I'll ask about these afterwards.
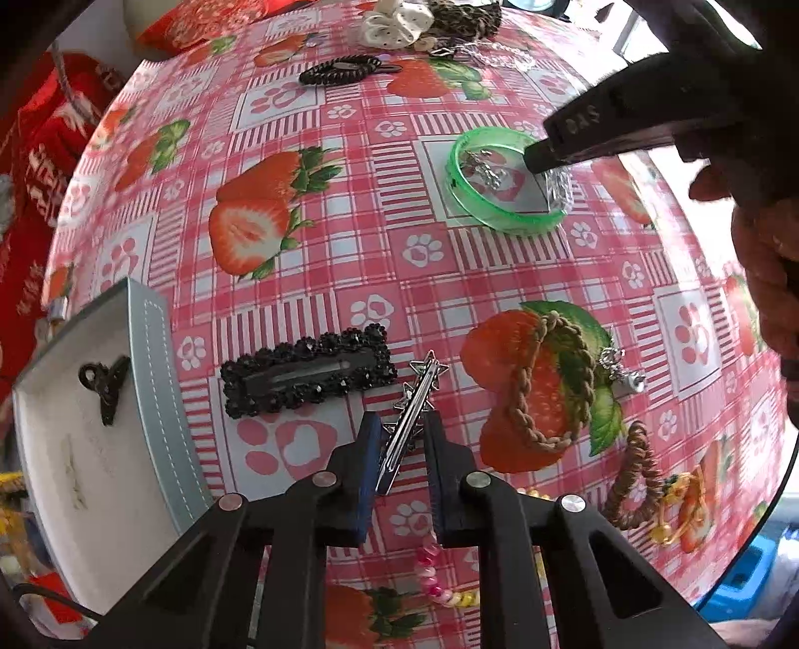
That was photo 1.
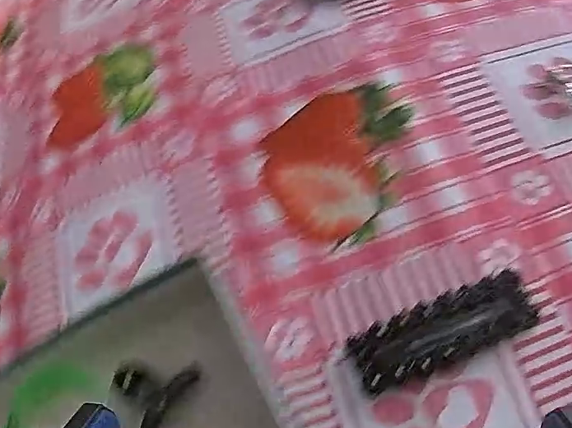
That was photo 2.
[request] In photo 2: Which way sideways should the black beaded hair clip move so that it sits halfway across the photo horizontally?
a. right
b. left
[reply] b
